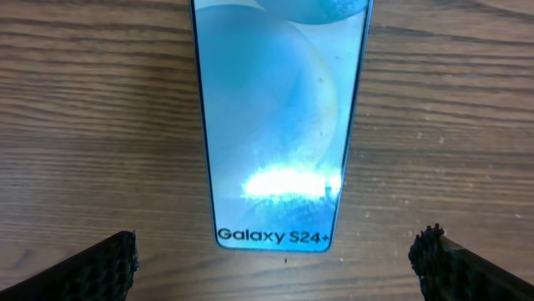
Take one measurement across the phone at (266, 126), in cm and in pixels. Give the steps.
Physical size ≈ 7.3 cm
Edge pixels: (204, 126), (350, 126)
Apparent size = 350 − 204 = 146 px
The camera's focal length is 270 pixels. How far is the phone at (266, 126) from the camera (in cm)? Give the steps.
Depth = focal length × physical size ÷ apparent size = 270 × 7.3 ÷ 146 = 13.5 cm
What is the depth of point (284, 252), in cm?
18.9
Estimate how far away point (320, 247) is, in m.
0.170
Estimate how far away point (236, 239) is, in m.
0.171
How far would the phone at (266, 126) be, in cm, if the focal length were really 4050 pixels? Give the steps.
Depth = focal length × physical size ÷ apparent size = 4050 × 7.3 ÷ 146 = 202.5 cm
